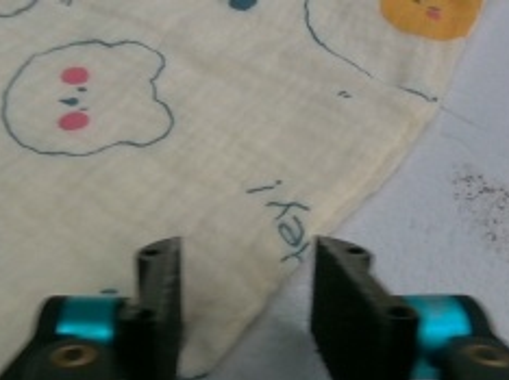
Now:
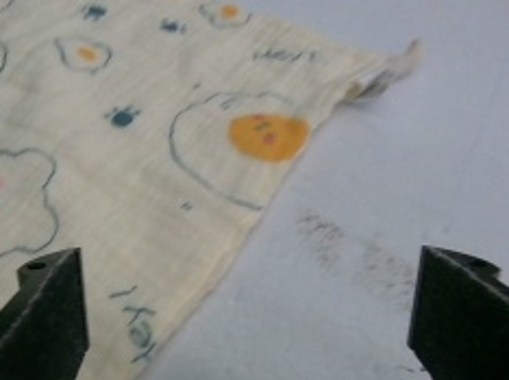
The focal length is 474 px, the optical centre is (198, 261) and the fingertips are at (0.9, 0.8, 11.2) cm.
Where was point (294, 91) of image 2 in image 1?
out of view
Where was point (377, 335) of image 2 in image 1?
out of view
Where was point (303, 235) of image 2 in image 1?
[462, 201]
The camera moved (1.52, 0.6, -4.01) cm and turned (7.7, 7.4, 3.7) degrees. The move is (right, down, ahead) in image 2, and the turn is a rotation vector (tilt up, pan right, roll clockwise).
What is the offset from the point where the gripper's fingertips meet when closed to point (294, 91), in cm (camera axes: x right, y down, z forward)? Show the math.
In image 1: out of view, so can't triangulate
Estimated depth ≈ 23.3 cm
Right of the camera = (x - centre x) * depth / focal length = (294 - 198) * 23.3 / 474 = 4.7 cm
Down from the camera = (y - centre y) * depth / focal length = (91 - 261) * 23.3 / 474 = -8.4 cm
Offset = (right, down, depth) - fingertips = (4.7, -8.4, 23.3) - (0.9, 0.8, 11.2) = (3.8, -9.2, 12.1) cm
Between the fingers? no
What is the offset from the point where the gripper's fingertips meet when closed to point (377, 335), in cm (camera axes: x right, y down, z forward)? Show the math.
In image 1: out of view, so can't triangulate
Estimated depth ≈ 15.3 cm
Right of the camera = (x - centre x) * depth / focal length = (377 - 198) * 15.3 / 474 = 5.8 cm
Down from the camera = (y - centre y) * depth / focal length = (335 - 261) * 15.3 / 474 = 2.4 cm
Offset = (right, down, depth) - fingertips = (5.8, 2.4, 15.3) - (0.9, 0.8, 11.2) = (4.9, 1.6, 4.1) cm
Between the fingers? no
